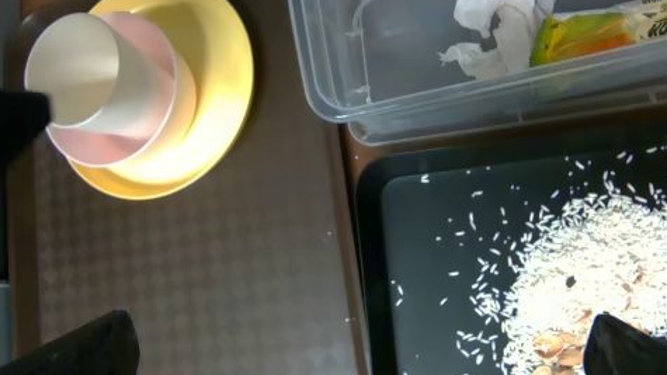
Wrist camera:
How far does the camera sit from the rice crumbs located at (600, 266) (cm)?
Estimated at 28.2 centimeters.

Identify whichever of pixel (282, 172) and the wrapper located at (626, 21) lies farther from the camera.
Pixel (282, 172).

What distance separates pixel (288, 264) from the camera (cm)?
The depth is 34.2 centimeters.

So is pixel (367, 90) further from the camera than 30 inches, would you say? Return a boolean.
false

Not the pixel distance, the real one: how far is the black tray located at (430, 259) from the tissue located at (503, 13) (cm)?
Close to 16.8 centimeters.

